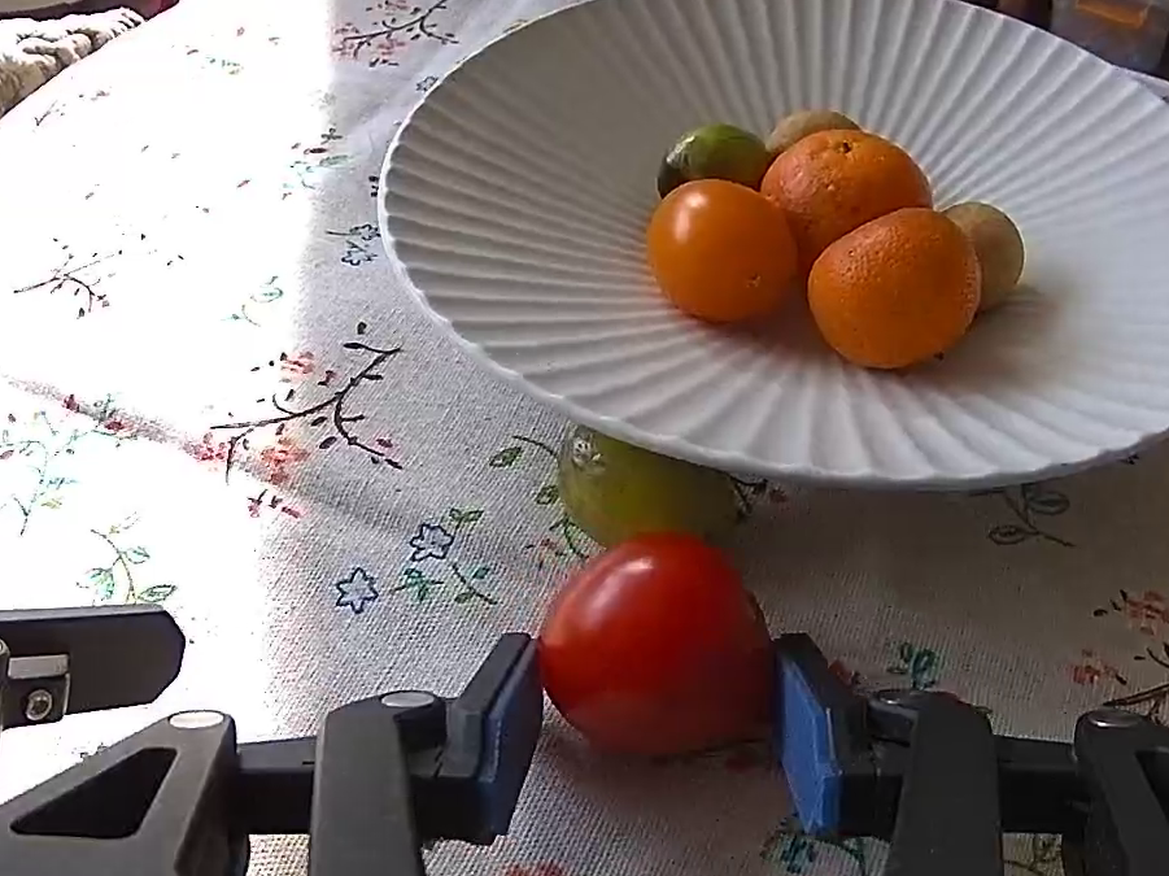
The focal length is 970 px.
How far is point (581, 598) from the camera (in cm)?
13.3
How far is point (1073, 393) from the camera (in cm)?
17.8
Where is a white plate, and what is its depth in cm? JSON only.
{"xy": [1117, 357], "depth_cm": 18.5}
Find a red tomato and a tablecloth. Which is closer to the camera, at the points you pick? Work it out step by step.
Red tomato: at (657, 643), depth ≈ 12.7 cm
Tablecloth: at (144, 201), depth ≈ 29.0 cm
Compare the depths: 12.7 < 29.0
Answer: red tomato
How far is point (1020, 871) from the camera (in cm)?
13.7
